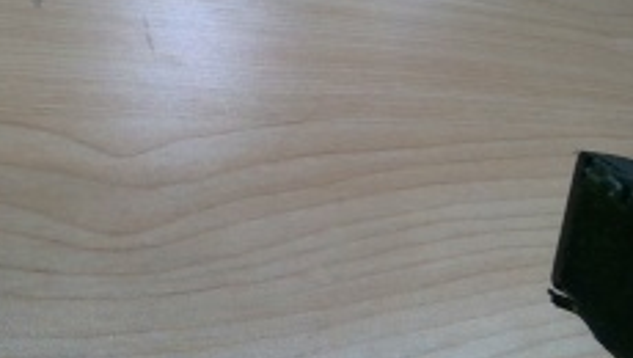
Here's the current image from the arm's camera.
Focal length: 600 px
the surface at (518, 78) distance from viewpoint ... 0.246 metres
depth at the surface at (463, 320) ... 0.155 metres
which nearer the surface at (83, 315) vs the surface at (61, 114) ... The surface at (83, 315)
